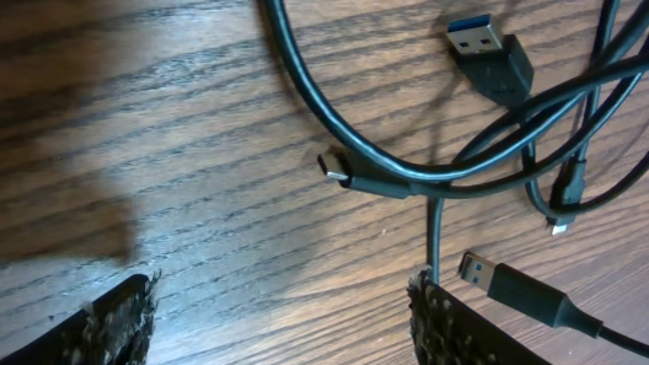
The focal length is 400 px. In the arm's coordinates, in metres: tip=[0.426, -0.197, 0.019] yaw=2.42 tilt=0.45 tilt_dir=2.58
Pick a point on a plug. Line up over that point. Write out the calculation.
Plug: at (488, 53)
Spot straight below the gripper: (246, 241)
Error right in the picture ~ 0.070 m
Error up in the picture ~ 0.052 m
Picture right, in the arm's axes = (cos(yaw), sin(yaw)) = (cos(2.42), sin(2.42)) = (-0.751, 0.661)
Picture up, in the arm's axes = (-sin(yaw), cos(yaw)) = (-0.661, -0.751)
Move = error right * picture right + error up * picture up = 0.070 * (-0.751, 0.661) + 0.052 * (-0.661, -0.751) = (-0.087, 0.007) m
Goal = tip + move = (0.426, -0.197) + (-0.087, 0.007) = (0.339, -0.190) m
Length of the move = sqrt((-0.087)**2 + 0.007**2) = 0.087 m
Lined up to begin with (within 0.02 m)? 0.087 >= 0.02, so no
